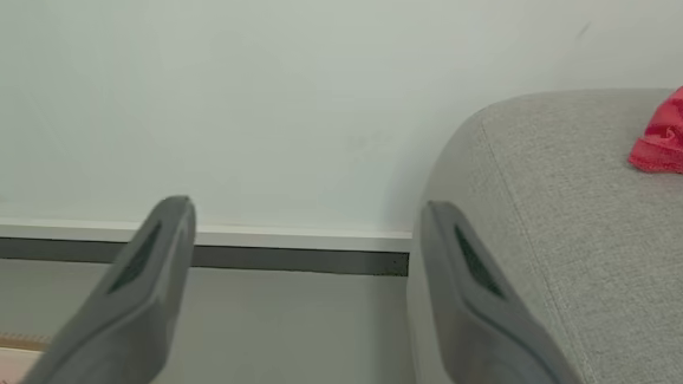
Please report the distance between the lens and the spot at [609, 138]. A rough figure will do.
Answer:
Around 41 centimetres.
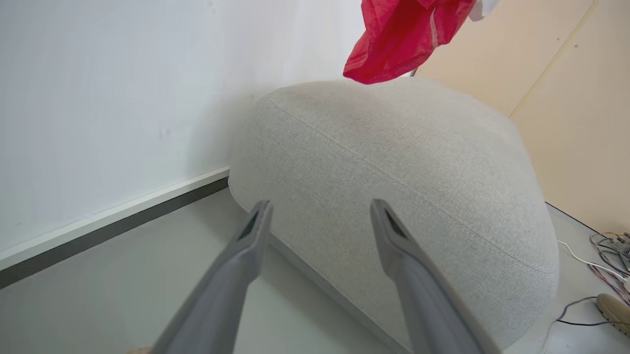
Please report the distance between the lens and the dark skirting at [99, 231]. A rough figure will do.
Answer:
Around 43 centimetres.
